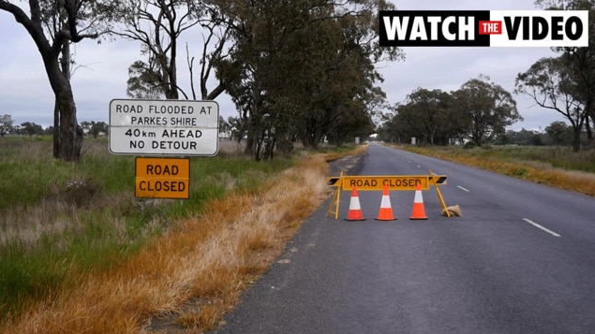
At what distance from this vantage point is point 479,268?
7.85 m

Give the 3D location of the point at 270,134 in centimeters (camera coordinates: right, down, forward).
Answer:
(-133, -161, 2815)

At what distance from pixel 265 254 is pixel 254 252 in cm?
19

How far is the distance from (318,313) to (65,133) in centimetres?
1673

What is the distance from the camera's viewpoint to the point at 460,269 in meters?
7.75

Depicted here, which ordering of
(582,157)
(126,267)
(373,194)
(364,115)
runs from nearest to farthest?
(126,267), (373,194), (582,157), (364,115)

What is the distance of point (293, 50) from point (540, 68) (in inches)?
1438

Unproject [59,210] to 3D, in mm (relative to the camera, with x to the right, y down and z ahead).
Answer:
(-4552, 842, 10998)

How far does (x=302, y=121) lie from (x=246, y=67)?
27.0ft

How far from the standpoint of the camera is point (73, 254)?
6.76 m

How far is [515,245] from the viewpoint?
31.4ft

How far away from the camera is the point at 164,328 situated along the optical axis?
17.0ft

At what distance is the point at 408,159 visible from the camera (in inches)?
1970

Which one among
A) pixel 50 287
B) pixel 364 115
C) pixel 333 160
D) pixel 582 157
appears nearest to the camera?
pixel 50 287

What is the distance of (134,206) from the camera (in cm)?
1145

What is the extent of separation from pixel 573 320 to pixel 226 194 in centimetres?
959

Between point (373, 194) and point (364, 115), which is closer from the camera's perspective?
point (373, 194)

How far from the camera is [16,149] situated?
26387mm

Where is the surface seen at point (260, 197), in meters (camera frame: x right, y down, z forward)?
(-0.97, 0.80, 14.81)

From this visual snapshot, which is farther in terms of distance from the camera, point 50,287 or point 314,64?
point 314,64

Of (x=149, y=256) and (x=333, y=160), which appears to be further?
(x=333, y=160)

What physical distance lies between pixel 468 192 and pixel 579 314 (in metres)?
14.0

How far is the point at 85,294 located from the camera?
212 inches
